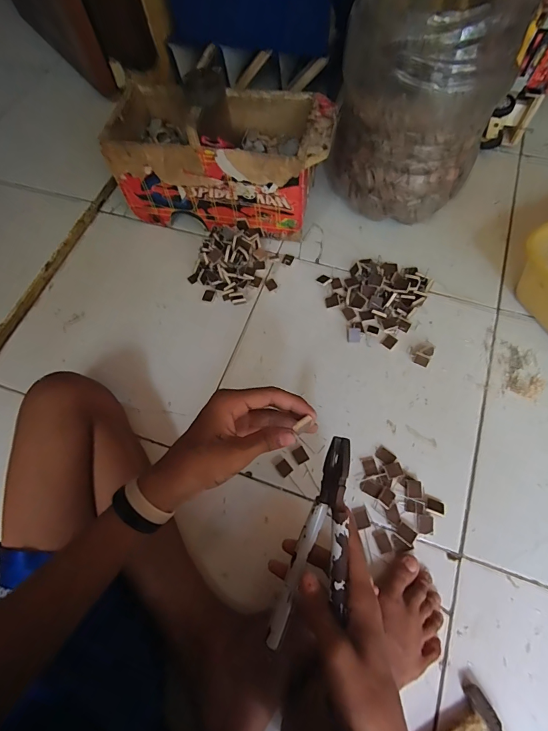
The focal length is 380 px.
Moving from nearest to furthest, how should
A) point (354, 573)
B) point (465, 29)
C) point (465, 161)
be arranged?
1. point (354, 573)
2. point (465, 29)
3. point (465, 161)

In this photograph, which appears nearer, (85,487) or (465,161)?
(85,487)

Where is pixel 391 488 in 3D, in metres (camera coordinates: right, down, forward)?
(0.164, 0.173, 0.530)

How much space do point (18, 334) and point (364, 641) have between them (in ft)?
2.239

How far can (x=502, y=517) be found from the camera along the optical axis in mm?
514

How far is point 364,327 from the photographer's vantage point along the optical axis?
626 mm

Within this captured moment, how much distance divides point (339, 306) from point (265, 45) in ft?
1.949

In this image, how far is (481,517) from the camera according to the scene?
515 mm

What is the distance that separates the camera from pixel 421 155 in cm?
56.1

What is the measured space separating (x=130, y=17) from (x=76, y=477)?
0.855 metres

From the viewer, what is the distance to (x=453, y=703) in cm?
43.3

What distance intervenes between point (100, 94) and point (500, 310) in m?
1.010

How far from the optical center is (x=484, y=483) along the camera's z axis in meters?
0.532

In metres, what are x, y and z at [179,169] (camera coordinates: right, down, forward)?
(-0.157, -0.324, 0.625)

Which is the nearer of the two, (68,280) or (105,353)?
(105,353)

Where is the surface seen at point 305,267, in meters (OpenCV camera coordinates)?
(0.057, -0.177, 0.682)

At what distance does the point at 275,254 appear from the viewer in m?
0.702

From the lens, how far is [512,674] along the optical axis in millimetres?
445

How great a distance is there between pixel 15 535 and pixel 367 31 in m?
0.761

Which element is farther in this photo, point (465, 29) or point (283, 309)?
point (283, 309)

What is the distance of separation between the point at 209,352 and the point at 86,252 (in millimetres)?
333

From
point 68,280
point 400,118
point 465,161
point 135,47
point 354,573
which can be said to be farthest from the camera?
point 135,47

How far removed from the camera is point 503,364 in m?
0.596
